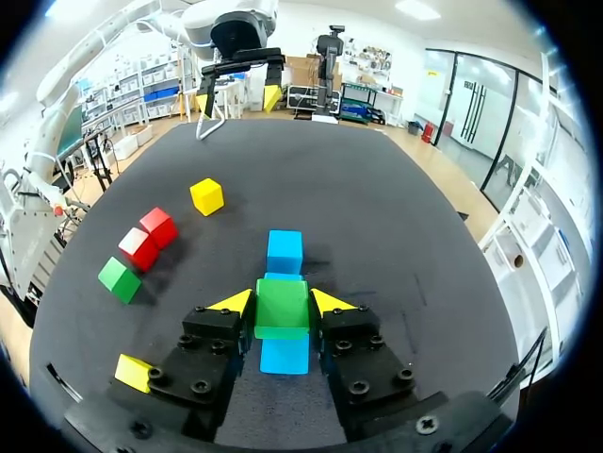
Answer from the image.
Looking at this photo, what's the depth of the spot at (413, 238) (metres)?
0.226 m.
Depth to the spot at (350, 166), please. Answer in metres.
0.349 m.
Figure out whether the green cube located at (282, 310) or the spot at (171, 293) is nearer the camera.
The green cube located at (282, 310).
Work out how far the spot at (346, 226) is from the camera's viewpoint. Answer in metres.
0.235 m.
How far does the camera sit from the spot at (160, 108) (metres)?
3.238 m.
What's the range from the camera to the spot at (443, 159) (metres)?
2.689 m.
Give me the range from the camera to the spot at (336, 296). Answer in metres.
0.168 m.
